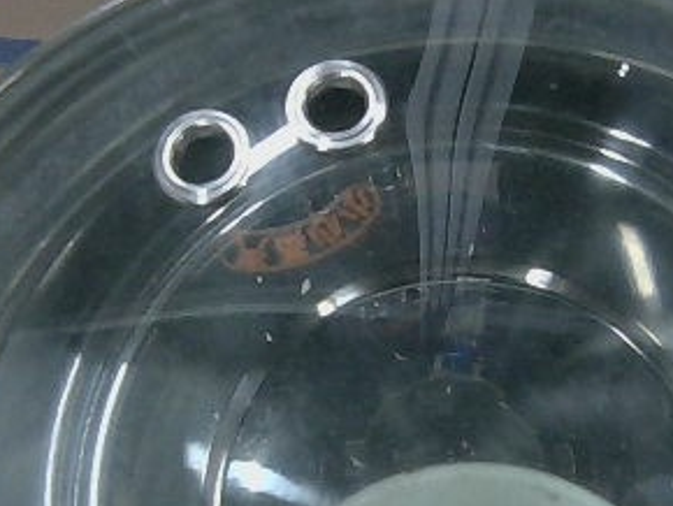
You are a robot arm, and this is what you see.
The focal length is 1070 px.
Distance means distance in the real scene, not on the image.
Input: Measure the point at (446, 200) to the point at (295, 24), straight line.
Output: 0.053 m
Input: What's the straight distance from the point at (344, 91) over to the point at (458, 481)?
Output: 0.084 m
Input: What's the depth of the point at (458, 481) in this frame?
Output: 0.150 m
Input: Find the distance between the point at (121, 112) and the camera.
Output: 0.194 m
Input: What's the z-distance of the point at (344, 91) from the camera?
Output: 0.204 m
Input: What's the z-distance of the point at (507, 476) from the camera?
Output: 0.150 m
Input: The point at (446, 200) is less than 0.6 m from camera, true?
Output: yes
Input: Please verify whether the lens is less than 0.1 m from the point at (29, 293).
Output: no
